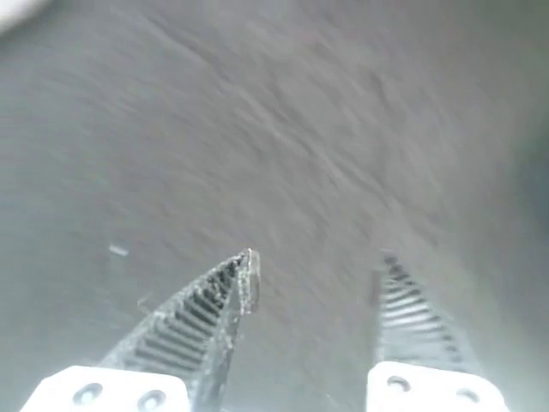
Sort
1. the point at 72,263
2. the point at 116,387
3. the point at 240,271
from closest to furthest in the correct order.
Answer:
1. the point at 116,387
2. the point at 240,271
3. the point at 72,263

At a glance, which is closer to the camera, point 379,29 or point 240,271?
point 240,271

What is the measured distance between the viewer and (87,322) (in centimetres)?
20.7

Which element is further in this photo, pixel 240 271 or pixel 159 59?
pixel 159 59

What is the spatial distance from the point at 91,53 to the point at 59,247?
0.110 m

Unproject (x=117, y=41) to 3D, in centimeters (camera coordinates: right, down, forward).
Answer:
(-8.8, -9.0, 22.5)

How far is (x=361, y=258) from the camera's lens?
226 mm

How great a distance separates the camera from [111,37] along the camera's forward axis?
8.85 inches

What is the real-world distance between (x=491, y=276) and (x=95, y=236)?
8.94 inches

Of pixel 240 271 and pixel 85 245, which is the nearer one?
pixel 240 271

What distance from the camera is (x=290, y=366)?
0.216 meters

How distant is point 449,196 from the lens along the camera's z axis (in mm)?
233

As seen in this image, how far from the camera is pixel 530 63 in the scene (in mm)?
247

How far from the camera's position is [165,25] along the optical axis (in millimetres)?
228

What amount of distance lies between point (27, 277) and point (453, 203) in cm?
24.1

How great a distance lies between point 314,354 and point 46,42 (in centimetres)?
23.1

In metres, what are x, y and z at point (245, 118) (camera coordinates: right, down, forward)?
(-0.015, -0.047, 0.226)

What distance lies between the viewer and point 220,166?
22.3 centimetres

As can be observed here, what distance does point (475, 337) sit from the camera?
227 millimetres

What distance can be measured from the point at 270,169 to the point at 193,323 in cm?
13.9

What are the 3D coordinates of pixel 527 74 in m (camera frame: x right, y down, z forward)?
(0.162, -0.079, 0.245)

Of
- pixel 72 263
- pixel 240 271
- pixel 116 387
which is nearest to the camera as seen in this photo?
pixel 116 387

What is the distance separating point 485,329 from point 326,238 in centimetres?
10.7
